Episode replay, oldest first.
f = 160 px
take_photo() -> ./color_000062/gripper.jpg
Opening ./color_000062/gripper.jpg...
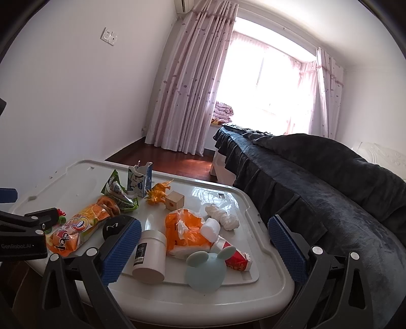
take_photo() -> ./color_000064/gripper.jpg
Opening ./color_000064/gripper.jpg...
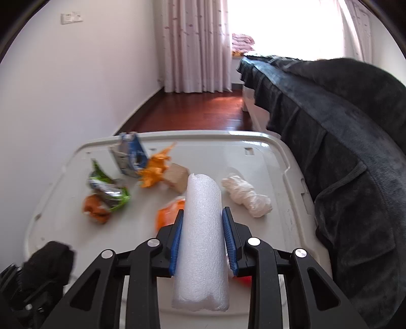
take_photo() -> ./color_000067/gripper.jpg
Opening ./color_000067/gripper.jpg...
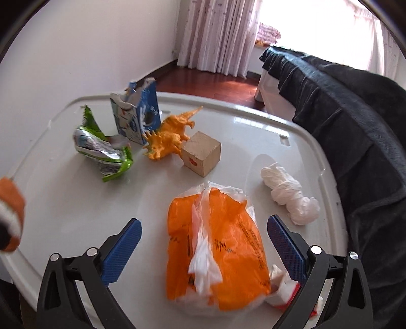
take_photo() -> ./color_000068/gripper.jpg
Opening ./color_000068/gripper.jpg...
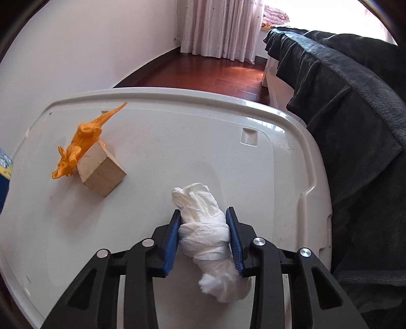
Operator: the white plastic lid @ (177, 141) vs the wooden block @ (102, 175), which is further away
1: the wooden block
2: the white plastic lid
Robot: 2
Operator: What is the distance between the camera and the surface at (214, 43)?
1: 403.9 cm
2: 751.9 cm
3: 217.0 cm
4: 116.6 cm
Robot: 4
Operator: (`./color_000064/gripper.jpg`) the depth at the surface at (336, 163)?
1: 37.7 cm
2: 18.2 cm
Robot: 2
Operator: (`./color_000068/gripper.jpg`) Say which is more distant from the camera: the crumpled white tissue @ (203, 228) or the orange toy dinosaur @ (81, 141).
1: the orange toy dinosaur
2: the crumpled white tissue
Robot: 1
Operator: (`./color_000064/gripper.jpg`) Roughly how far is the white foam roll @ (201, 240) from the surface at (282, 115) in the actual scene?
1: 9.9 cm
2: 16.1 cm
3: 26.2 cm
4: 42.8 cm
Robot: 4
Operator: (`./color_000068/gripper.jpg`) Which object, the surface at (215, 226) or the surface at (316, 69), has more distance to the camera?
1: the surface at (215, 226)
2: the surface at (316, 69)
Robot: 2
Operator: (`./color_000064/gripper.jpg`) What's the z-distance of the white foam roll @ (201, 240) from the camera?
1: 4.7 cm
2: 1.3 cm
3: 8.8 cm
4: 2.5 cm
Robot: 3
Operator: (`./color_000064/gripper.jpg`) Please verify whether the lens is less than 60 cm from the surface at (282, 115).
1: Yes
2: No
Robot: 1
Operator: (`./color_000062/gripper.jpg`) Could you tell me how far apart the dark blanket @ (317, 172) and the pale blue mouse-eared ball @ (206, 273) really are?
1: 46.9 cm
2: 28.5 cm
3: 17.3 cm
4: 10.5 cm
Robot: 1
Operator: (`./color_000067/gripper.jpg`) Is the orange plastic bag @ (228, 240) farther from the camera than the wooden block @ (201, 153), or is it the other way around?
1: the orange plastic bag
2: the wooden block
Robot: 2
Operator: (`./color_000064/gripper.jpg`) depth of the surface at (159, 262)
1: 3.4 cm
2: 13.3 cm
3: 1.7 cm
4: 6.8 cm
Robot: 4
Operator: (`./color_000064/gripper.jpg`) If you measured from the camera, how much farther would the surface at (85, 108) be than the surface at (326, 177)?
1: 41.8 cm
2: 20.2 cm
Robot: 1
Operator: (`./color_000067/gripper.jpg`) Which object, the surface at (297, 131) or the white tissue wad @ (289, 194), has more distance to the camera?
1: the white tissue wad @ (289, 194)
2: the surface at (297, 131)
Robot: 2
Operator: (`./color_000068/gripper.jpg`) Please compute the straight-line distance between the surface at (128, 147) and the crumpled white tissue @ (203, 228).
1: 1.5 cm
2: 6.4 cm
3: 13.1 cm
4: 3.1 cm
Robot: 3
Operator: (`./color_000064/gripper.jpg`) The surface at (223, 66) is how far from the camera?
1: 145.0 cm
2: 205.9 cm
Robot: 1
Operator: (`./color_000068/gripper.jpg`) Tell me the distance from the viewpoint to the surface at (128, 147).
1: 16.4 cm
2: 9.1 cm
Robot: 1
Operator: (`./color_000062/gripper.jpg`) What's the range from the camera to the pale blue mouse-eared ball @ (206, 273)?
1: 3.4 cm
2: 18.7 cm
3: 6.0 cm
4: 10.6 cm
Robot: 2
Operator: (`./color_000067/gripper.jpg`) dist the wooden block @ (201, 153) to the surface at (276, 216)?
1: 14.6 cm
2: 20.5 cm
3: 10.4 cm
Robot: 3
